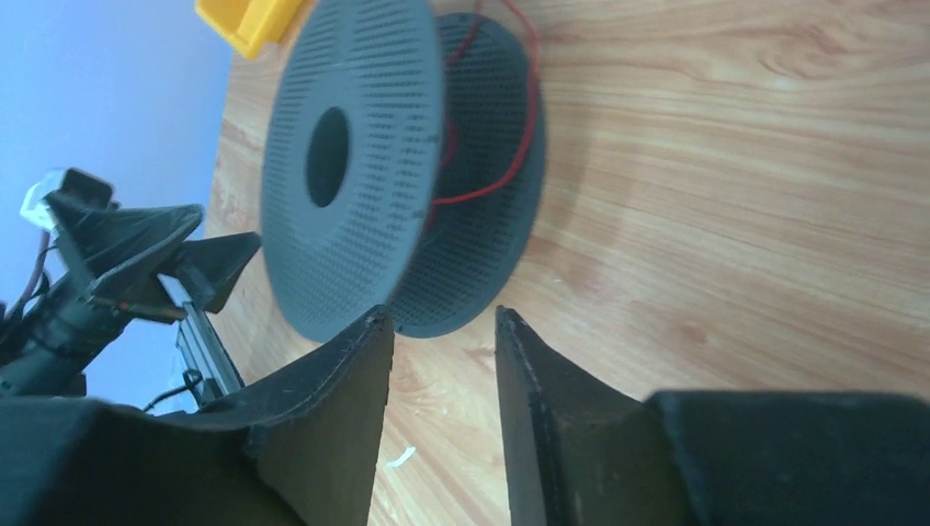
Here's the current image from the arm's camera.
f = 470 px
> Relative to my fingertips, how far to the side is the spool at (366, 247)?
left by 1.4 inches
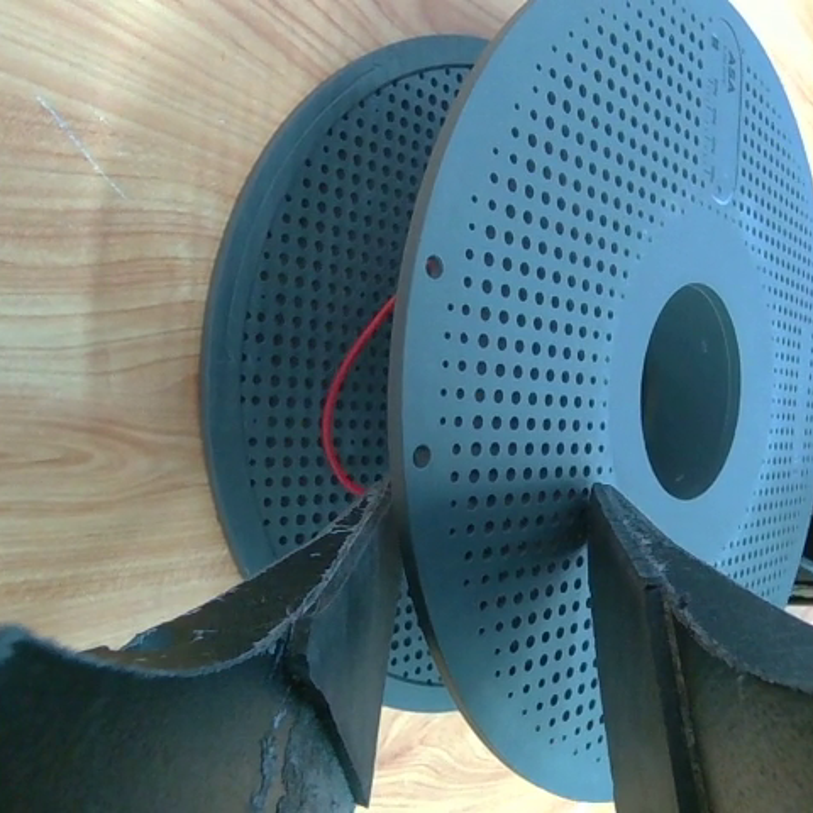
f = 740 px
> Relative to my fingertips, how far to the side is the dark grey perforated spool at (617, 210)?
right by 1.0 inches
